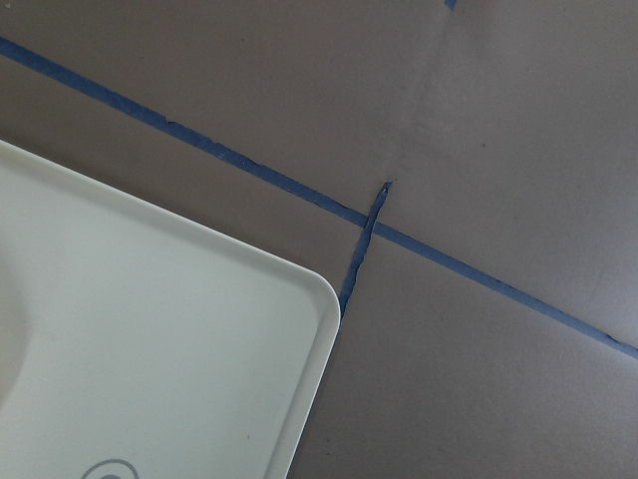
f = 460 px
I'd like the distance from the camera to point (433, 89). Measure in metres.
Its depth is about 0.393 metres.

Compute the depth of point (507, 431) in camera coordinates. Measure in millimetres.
It's 413 millimetres away.

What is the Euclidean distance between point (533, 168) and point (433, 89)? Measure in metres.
Looks like 0.127 metres.

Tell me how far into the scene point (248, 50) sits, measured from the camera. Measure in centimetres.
33.4 centimetres from the camera.

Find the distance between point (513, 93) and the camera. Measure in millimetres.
I'd say 427 millimetres.

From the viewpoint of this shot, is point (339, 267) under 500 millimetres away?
Yes

